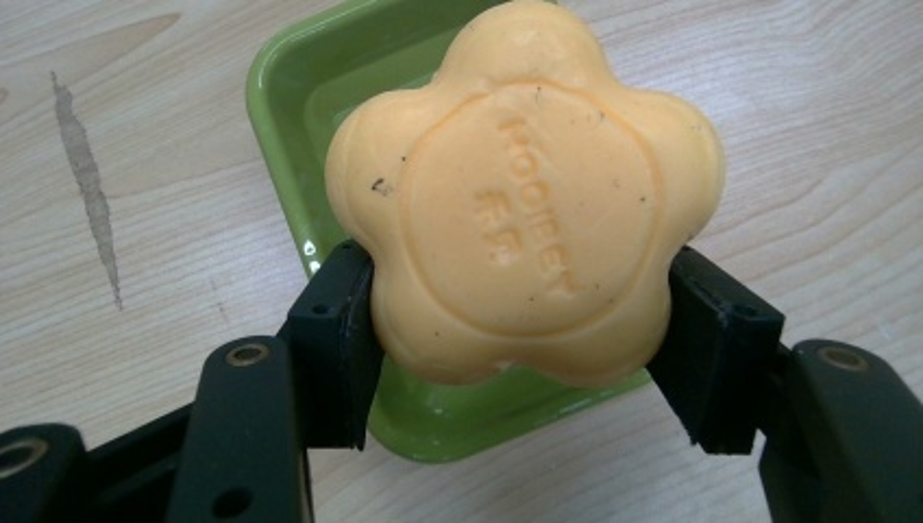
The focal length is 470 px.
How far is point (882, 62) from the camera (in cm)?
15.7
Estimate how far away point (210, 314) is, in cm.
16.6
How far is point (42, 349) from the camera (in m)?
0.17
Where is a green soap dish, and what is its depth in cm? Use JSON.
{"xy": [364, 49], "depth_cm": 15.4}
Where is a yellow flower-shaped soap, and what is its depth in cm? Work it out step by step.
Location: (527, 177)
Edge pixels: (401, 365), (617, 83)
Span in the image = √((617 − 401)² + (365 − 83)²) = 355 px
True span ≈ 5.3 cm
Distance from the camera = focal length × true span ÷ span in the image = 470 × 5.3 ÷ 355 = 7.0 cm
